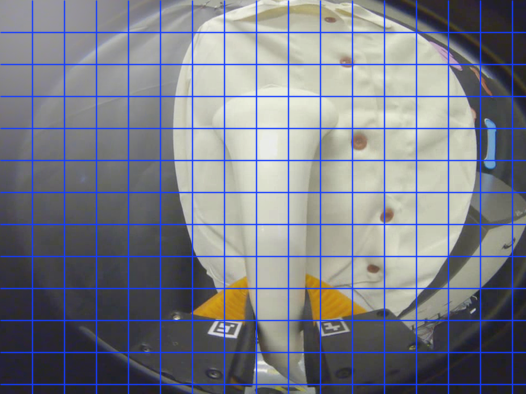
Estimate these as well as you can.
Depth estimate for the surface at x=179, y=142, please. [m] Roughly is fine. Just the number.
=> 0.20
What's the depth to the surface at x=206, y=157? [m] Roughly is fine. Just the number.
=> 0.18
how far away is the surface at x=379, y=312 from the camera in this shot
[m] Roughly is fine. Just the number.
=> 0.06
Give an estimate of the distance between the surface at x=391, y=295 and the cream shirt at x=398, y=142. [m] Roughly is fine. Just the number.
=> 0.23
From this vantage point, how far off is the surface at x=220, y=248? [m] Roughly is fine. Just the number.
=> 0.22
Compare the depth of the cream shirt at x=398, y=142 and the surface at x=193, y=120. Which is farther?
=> surface at x=193, y=120
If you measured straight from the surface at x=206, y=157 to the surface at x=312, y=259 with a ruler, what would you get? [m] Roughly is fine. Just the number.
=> 0.17
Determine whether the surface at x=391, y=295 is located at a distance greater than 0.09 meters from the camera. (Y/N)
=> Y
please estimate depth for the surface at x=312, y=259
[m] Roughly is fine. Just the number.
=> 0.18
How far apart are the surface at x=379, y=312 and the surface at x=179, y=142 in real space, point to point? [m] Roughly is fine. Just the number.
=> 0.26
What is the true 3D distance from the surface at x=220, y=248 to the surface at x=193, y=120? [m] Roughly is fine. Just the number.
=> 0.18
